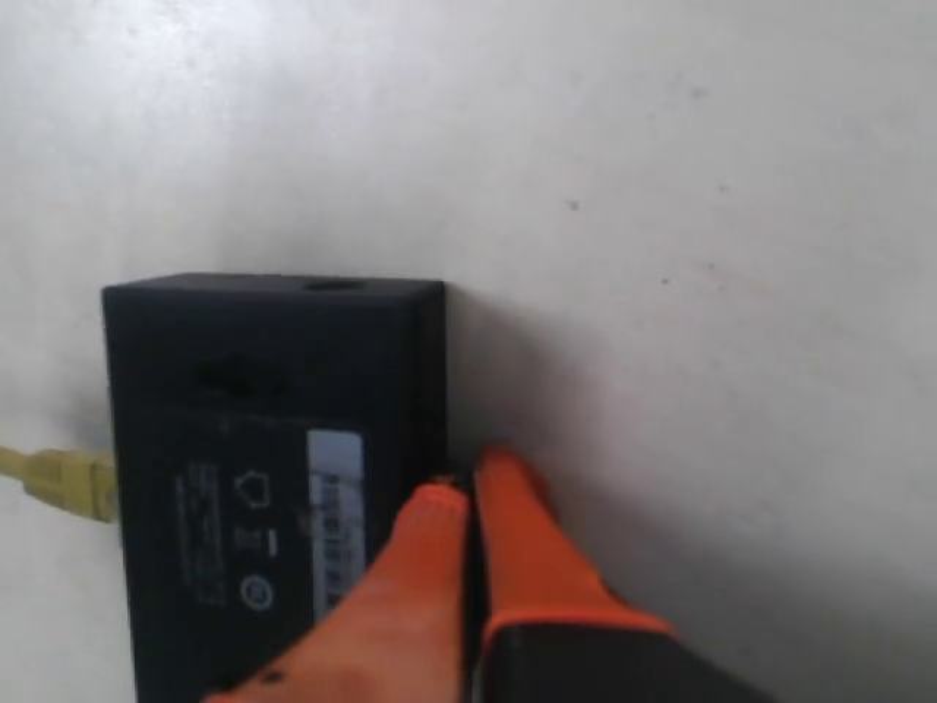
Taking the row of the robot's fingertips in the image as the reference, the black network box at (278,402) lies above it.
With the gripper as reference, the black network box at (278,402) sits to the left.
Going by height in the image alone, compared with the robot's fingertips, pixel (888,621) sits lower.
